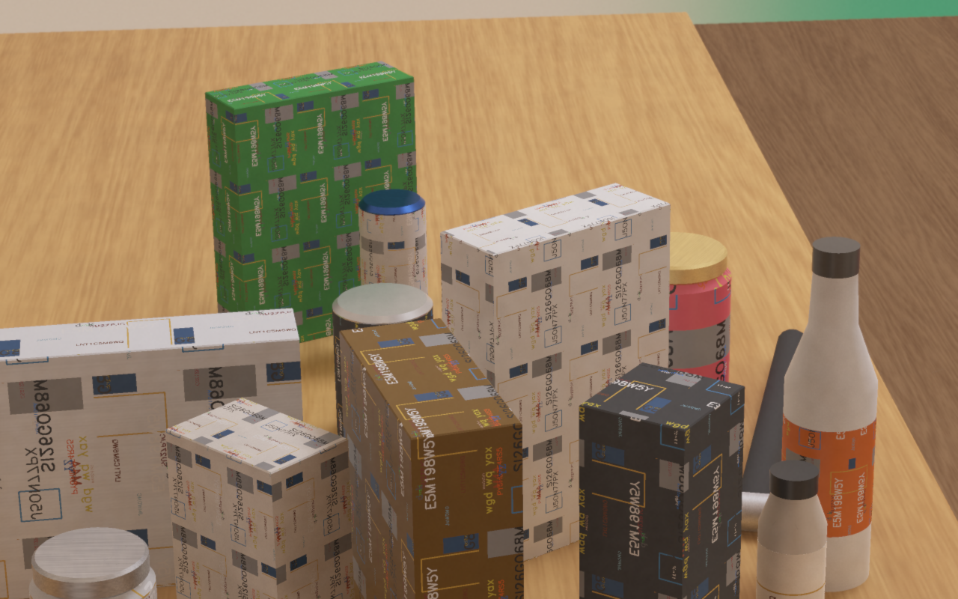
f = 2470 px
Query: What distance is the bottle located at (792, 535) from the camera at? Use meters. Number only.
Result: 1.51
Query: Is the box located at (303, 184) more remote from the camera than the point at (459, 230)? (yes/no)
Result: yes
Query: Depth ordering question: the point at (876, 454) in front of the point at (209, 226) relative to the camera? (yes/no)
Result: yes
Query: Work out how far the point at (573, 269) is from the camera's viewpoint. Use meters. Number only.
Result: 1.61
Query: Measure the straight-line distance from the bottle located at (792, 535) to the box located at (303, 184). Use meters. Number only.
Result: 0.62
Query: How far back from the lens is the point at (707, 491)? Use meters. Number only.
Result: 1.41
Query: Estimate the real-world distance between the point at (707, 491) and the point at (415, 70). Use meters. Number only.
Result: 1.40
